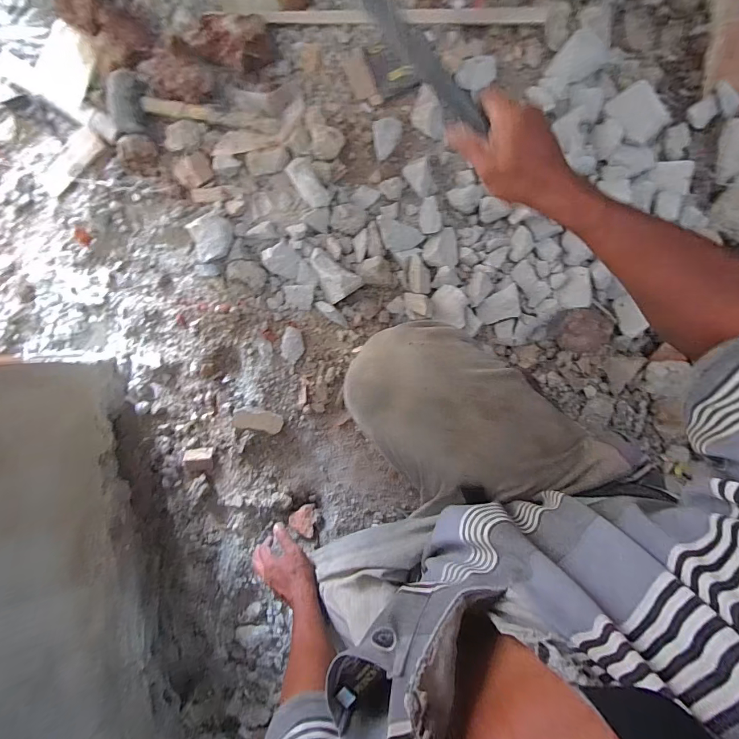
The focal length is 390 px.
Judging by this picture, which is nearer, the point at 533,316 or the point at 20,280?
the point at 533,316

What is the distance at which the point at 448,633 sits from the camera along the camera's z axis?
24.4 cm

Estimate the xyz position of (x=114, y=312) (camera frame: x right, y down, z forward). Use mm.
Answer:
(-512, -115, 789)

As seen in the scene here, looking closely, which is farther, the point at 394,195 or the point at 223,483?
the point at 223,483

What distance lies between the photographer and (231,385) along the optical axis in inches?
31.01

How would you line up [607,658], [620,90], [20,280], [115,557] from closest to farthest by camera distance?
[607,658], [620,90], [115,557], [20,280]

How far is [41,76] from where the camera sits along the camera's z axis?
74.6 cm

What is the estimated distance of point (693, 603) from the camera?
183 mm

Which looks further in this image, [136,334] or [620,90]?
[136,334]

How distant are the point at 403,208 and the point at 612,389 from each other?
501 mm

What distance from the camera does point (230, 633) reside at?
2.703 feet

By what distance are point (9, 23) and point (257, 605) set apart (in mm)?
1235

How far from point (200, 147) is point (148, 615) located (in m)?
0.916

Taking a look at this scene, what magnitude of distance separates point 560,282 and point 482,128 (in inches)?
15.08

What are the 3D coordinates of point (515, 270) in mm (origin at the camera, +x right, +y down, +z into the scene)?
(257, -175, 691)

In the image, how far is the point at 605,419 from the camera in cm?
69.2

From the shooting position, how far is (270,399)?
2.504ft

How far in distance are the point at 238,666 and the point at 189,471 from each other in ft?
1.446

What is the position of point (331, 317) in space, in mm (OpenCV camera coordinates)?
(-71, -96, 734)

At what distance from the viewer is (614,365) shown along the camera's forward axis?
2.298 feet

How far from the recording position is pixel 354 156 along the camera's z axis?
721 millimetres

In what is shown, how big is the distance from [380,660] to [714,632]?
21.1 centimetres

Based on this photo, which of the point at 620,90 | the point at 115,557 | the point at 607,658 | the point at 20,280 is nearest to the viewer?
the point at 607,658
